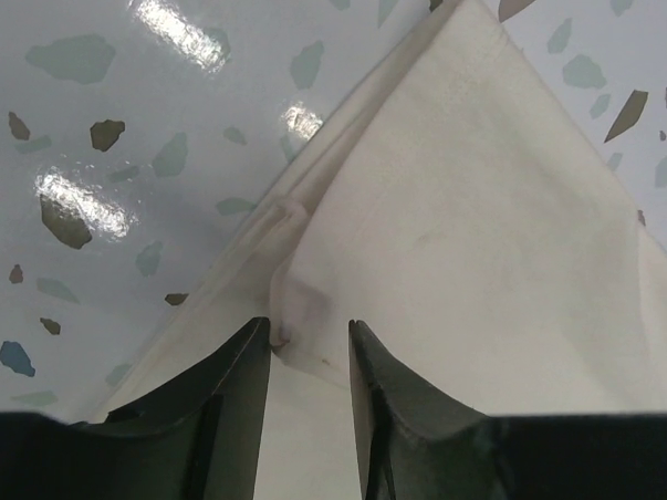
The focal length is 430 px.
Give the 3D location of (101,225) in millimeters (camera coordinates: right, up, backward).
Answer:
(-81, 9, -150)

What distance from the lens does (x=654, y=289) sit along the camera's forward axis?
0.716ft

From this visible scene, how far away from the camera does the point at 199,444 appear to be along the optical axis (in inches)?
2.62

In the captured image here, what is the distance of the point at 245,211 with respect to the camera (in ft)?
0.53

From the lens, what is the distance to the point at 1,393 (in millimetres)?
156

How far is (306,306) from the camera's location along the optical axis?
0.17 metres

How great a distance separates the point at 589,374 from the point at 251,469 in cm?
19.1

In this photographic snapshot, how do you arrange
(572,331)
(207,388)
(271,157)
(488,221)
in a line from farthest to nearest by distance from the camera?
(572,331)
(488,221)
(271,157)
(207,388)

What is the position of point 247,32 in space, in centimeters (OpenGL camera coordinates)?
(-2.9, 7.3, -14.5)

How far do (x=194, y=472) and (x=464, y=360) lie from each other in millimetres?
158

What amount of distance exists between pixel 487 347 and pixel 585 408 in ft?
0.27

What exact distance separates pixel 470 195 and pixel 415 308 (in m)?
0.05

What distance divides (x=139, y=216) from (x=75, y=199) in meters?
0.02

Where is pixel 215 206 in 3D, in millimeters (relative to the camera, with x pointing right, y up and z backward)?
(-43, 16, -157)

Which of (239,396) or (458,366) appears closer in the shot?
(239,396)

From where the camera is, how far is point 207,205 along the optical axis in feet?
0.51

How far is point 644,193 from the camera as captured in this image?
204 millimetres

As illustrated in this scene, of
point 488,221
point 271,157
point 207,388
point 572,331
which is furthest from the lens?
point 572,331

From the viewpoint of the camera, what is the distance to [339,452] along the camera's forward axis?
20.1cm

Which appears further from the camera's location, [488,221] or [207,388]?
[488,221]

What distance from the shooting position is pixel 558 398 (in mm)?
221

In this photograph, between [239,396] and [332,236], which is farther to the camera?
[332,236]

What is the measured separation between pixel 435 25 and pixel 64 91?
12.8cm
